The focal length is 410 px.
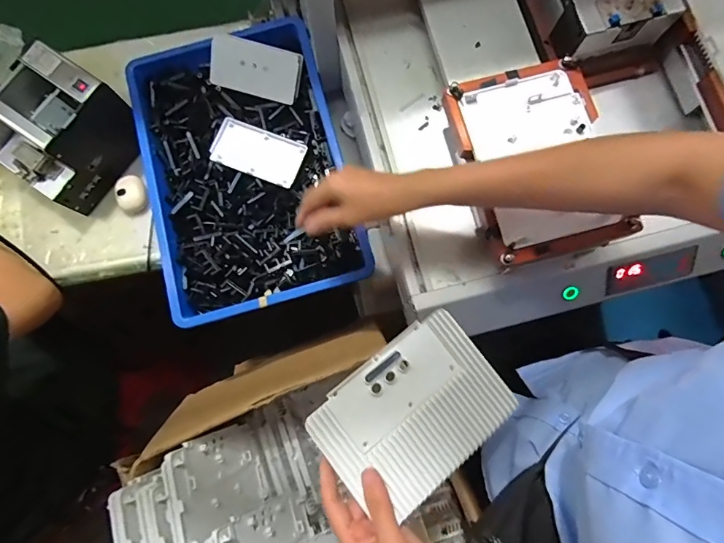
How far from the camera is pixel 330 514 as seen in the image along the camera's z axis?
36.7cm

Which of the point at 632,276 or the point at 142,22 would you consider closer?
the point at 632,276

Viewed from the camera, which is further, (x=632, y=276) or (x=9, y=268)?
(x=9, y=268)

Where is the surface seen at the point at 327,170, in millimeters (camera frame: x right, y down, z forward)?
(-53, -154, 622)

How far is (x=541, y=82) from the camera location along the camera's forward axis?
46.4cm

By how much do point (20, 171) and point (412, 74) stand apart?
0.578 m

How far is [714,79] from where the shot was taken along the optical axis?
0.468 metres

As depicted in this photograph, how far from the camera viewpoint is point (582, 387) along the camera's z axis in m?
0.434

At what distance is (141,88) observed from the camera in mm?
631

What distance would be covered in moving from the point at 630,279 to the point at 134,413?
108.9 centimetres

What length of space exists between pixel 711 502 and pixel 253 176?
599mm

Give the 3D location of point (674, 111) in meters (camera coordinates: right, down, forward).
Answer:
(0.402, -0.206, 0.524)

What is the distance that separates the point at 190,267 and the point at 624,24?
0.622m

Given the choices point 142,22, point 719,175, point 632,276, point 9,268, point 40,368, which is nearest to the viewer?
point 719,175

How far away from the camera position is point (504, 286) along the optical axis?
19.20 inches

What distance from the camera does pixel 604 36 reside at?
0.471 meters

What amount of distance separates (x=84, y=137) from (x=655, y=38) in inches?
30.36

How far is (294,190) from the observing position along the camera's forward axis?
630 millimetres

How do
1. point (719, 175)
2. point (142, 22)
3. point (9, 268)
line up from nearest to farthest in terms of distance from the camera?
point (719, 175) < point (9, 268) < point (142, 22)

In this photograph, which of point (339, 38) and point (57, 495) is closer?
point (339, 38)

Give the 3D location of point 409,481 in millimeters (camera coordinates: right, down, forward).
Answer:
(45, 201, 390)

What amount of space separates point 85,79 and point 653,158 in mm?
672

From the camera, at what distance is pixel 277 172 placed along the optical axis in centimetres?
62.6
